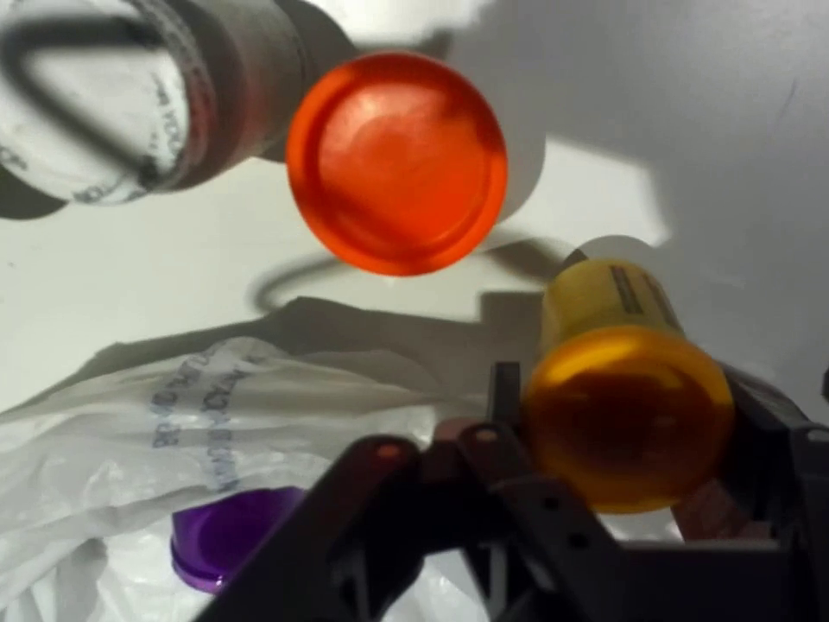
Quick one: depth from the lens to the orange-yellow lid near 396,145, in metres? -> Approximately 0.149 metres
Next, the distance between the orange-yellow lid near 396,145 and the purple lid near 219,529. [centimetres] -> Approximately 14.3 centimetres
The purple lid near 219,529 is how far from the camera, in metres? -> Approximately 0.209 metres
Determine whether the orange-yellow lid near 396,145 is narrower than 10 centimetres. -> Yes
